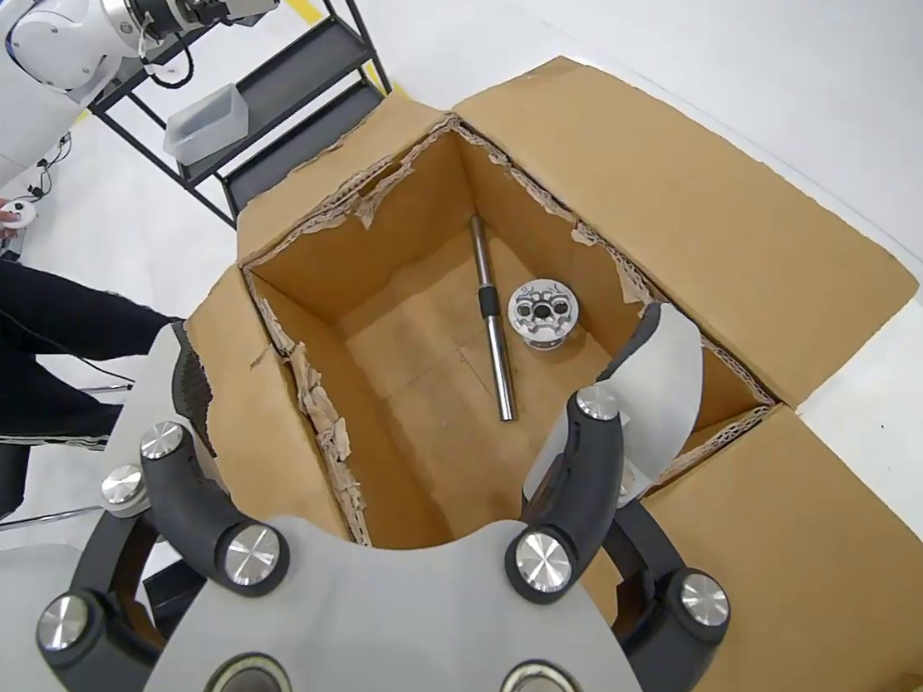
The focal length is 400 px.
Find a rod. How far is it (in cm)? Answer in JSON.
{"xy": [495, 326], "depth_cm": 40.5}
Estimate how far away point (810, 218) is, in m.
0.215
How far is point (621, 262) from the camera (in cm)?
24.7
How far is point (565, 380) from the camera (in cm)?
37.3
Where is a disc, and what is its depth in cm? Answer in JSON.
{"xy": [542, 312], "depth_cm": 36.4}
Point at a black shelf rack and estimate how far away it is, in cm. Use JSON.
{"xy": [301, 58], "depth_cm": 137.9}
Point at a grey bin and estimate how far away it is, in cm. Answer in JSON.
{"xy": [208, 121], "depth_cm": 133.3}
